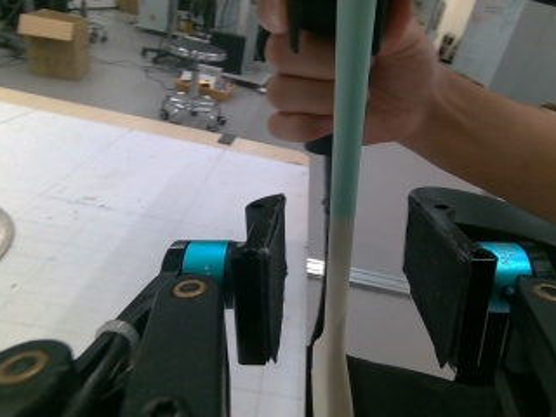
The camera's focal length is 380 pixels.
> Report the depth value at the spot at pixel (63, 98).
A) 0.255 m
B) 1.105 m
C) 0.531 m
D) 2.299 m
D
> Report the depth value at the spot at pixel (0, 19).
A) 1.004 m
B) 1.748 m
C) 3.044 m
C
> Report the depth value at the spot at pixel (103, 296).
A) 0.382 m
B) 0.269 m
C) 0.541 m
B
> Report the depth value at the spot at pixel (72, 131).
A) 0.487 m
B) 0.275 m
A
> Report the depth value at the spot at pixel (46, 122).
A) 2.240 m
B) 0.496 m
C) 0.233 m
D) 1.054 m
B
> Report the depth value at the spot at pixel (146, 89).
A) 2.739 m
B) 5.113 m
A
